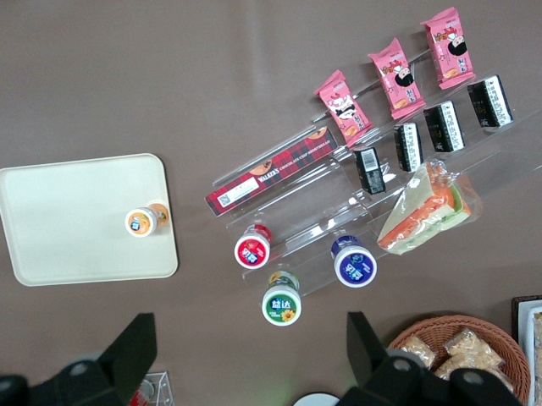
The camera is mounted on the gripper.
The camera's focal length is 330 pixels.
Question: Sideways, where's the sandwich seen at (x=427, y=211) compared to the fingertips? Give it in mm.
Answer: 203 right

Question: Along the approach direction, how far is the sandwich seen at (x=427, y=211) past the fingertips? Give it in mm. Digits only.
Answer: 264

